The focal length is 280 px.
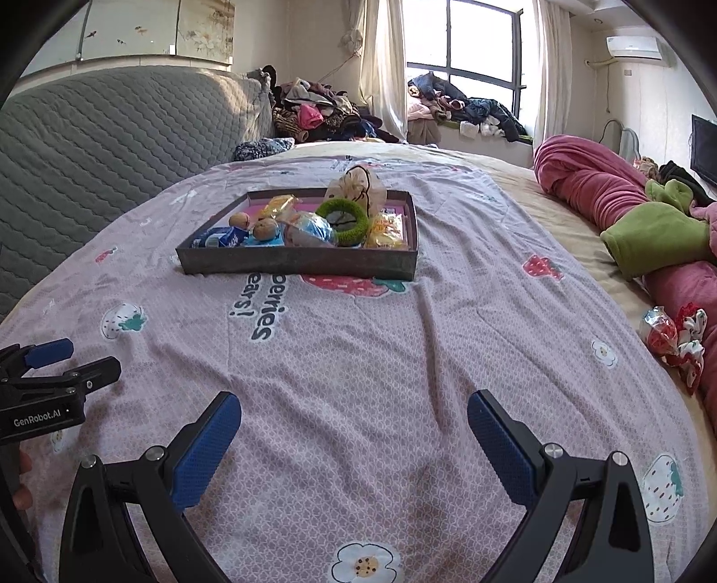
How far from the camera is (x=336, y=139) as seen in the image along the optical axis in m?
1.606

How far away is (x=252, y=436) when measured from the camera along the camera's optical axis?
13.7 centimetres

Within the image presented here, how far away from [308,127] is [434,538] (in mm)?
1910

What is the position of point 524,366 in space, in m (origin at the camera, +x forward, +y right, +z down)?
(0.177, 0.127, 0.040)

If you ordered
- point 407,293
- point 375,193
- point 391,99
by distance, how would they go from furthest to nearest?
point 391,99 → point 375,193 → point 407,293

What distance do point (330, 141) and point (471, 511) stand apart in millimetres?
1970

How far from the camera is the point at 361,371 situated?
0.590ft

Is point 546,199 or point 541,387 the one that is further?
point 546,199

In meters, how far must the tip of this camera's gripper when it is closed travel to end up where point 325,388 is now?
0.045

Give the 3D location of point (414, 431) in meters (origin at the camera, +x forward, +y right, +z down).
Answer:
(0.146, 0.033, 0.067)

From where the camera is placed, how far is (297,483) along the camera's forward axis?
0.118 m

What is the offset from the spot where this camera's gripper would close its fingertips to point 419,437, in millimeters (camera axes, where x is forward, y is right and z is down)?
(14, 35, 33)

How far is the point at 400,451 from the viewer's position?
0.445ft

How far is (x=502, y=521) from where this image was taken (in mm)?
98

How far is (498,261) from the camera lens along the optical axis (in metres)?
0.307

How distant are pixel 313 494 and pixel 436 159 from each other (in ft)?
4.012

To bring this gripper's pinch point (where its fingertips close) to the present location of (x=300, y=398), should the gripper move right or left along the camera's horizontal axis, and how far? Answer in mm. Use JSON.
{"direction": "left", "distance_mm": 35}

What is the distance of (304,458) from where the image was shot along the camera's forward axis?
5.08 inches

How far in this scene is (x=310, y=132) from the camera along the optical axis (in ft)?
4.990

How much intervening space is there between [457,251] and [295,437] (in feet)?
0.952

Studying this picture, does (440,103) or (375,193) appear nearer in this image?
(375,193)

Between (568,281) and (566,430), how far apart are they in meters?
0.231

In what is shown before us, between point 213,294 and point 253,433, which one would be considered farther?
point 213,294

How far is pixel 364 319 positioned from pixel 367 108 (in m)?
2.545

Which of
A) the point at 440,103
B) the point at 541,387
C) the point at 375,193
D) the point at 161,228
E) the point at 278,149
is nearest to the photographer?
the point at 541,387

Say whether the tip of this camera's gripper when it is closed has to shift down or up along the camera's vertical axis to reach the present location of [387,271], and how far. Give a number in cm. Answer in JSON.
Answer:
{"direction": "up", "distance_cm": 8.0}

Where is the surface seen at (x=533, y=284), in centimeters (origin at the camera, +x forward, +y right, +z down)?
(26.6, 20.2, -3.3)
